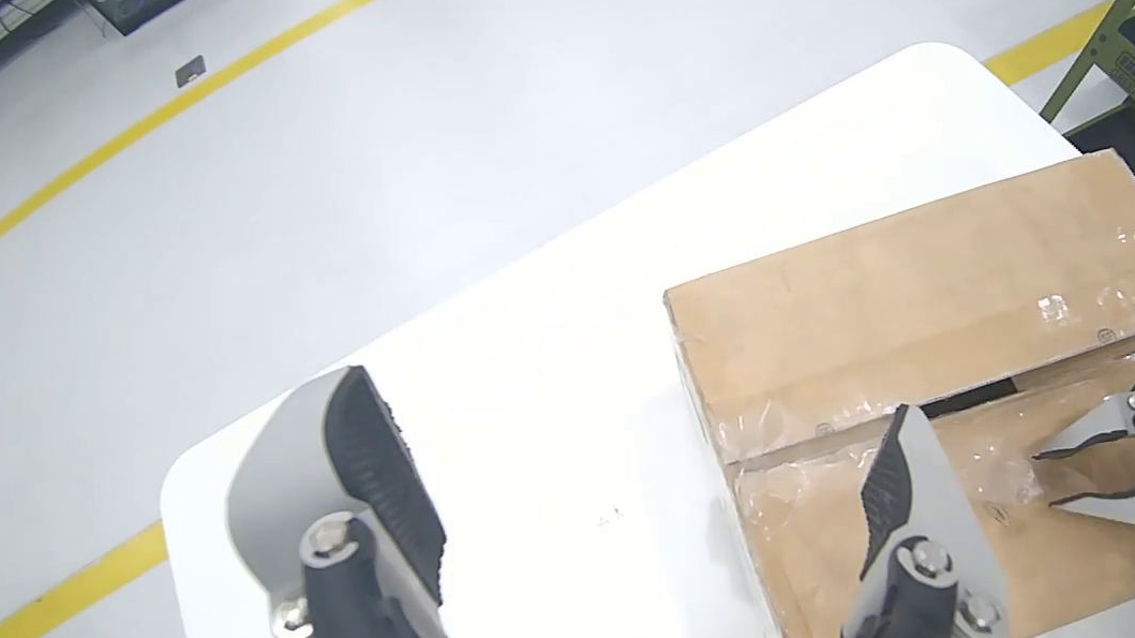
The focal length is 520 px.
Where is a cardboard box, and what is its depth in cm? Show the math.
Pixel: (1032, 295)
Opposite edges: (911, 210), (1047, 628)
Size in the image = √((1047 - 911)² + (628 - 210)²) = 440 px
Real size ≈ 23.9 cm
Distance from the camera = focal length × real size / size in the image = 520 × 23.9 / 440 = 28.2 cm
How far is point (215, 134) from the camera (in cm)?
152.9
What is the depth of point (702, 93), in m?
1.347
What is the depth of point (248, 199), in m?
1.419
